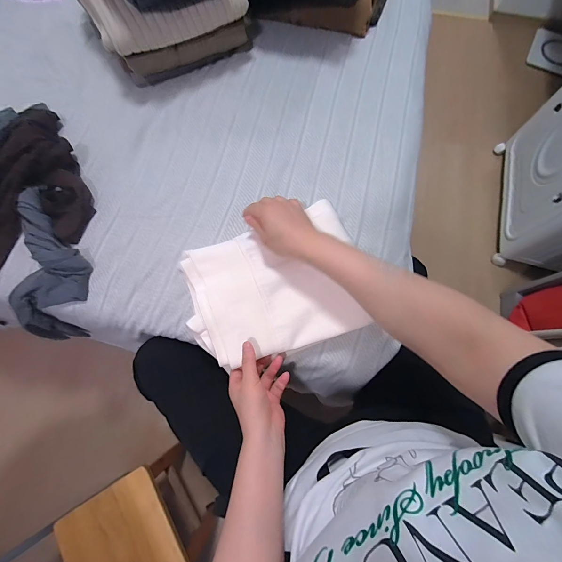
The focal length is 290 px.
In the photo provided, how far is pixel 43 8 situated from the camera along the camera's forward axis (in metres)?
0.75

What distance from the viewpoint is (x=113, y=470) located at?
0.95 m

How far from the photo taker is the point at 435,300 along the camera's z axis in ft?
1.07

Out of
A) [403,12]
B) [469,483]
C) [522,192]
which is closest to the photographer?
[469,483]

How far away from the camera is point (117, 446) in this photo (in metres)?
0.98

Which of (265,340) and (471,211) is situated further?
(471,211)

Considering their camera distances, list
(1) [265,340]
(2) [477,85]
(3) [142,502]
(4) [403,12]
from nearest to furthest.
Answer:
1. (1) [265,340]
2. (3) [142,502]
3. (4) [403,12]
4. (2) [477,85]

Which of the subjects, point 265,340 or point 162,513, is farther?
point 162,513

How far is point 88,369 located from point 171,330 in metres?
0.73

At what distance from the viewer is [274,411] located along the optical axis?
41.5cm

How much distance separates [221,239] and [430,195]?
105.1cm

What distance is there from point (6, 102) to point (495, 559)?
1067mm

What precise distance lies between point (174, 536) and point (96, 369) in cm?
62.2

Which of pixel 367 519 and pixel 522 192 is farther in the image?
pixel 522 192

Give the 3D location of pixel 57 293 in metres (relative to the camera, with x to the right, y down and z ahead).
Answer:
(-0.403, 0.023, 0.528)

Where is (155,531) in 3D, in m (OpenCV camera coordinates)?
(-0.282, 0.562, 0.659)

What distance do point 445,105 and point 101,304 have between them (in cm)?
186.4

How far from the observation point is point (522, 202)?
1.07 m

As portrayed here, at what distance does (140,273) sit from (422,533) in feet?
1.76

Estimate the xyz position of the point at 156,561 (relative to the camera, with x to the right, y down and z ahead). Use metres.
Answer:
(-0.271, 0.614, 0.641)

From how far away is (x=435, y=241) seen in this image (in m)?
1.24

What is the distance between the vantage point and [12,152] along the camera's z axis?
1.791 ft

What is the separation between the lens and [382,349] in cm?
51.8
